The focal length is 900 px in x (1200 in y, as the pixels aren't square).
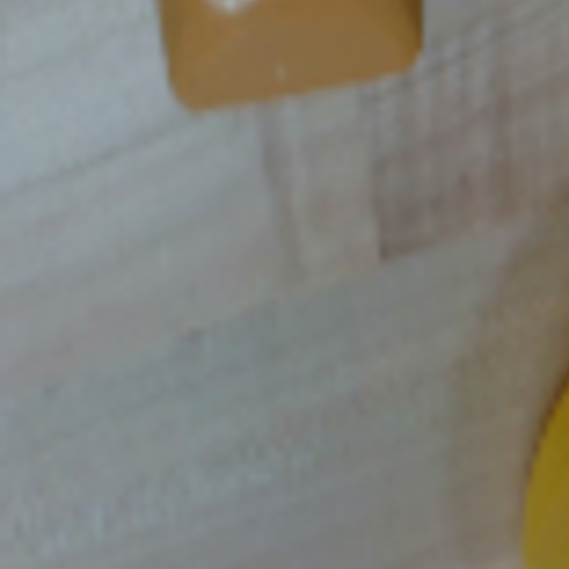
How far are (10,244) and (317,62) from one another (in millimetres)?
71

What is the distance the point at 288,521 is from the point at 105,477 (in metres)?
0.04

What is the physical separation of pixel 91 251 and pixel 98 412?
3.0 centimetres

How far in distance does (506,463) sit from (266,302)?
64 mm

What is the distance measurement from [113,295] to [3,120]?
0.110 feet

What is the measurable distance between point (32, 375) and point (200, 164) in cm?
5.3

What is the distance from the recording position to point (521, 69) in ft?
0.56

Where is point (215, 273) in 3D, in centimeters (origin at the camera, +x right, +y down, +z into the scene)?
(-1.4, -0.2, 18.6)

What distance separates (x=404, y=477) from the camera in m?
0.21

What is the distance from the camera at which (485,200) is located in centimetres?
18.2

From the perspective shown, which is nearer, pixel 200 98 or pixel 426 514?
pixel 200 98

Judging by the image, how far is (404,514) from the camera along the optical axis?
0.21 metres

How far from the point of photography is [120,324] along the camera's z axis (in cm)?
19.0

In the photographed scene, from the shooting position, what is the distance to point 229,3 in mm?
140

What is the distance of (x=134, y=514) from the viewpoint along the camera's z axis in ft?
0.69

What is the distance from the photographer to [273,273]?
0.19 metres

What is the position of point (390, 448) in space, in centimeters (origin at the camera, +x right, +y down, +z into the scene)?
(2.4, 2.8, 20.4)

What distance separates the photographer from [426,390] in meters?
0.20

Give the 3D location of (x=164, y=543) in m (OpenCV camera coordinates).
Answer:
(-0.029, 0.046, 0.212)
